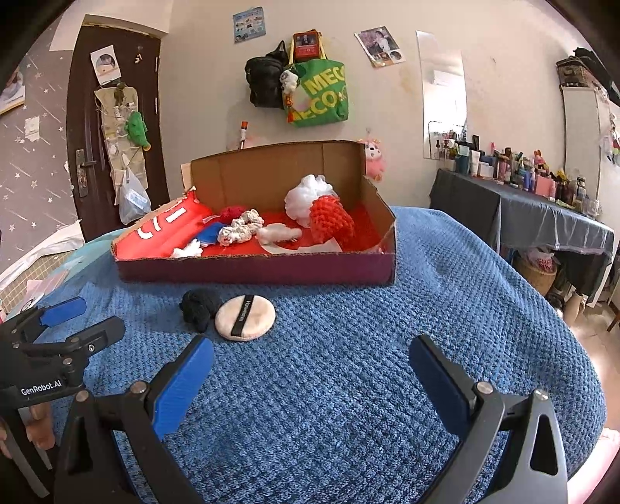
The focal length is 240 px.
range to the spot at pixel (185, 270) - 9.3 inches
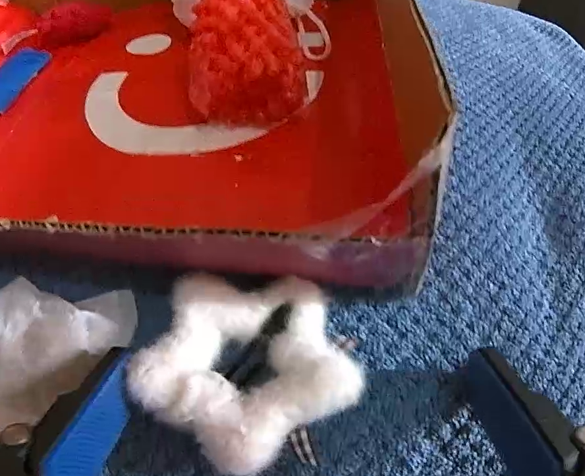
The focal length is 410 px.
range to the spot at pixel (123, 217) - 5.9 inches
